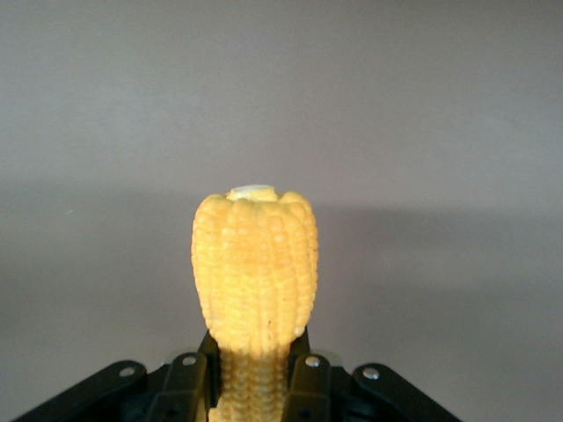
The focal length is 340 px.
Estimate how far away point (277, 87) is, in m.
0.268
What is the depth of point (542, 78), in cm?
25.6
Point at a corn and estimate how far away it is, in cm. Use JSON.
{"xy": [255, 245], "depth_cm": 11.5}
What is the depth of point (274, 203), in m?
0.124
